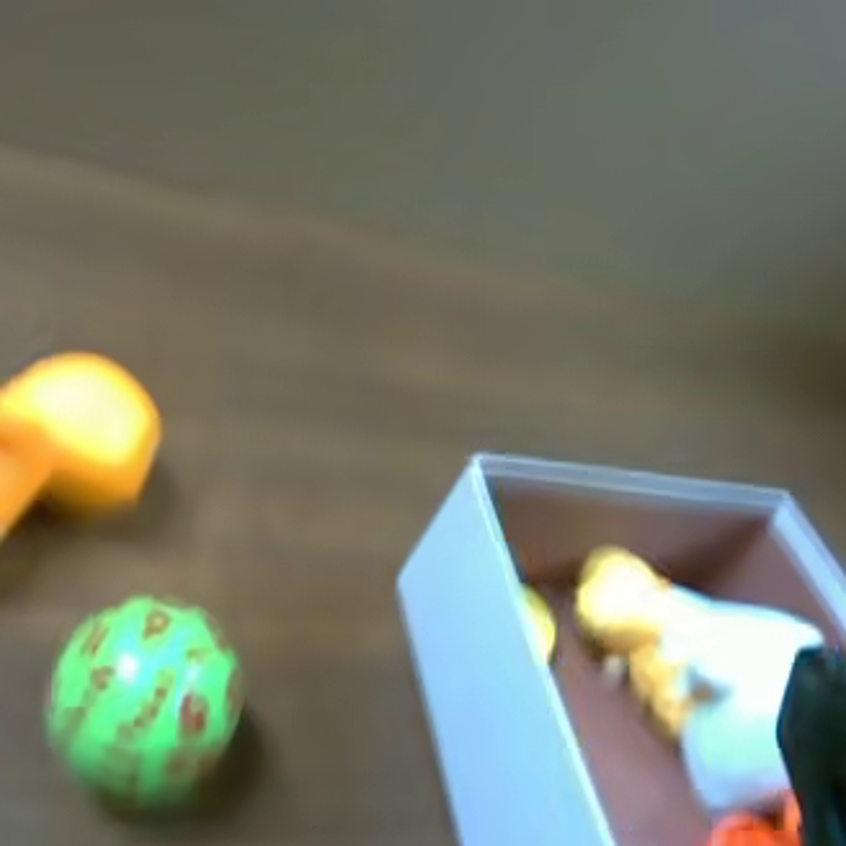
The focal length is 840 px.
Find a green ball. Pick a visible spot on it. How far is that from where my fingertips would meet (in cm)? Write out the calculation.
Where the fingertips would meet: pixel (377, 685), depth: about 9.5 cm
Green ball: pixel (143, 684), depth: about 26.9 cm
Forward = object depth - fingertip depth = 26.9 - 9.5 = 17.4 cm
Right of the fingertips: about -7.7 cm
Down from the fingertips: about 6.1 cm
Straight-line distance = sqrt(forward^2 + right^2 + down^2) = sqrt(17.4^2 + (-7.7)^2 + 6.1^2) = 20.0 cm
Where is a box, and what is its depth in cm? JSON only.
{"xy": [563, 772], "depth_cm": 27.6}
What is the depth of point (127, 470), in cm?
36.7
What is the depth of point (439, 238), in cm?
70.5
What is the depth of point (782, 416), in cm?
70.9
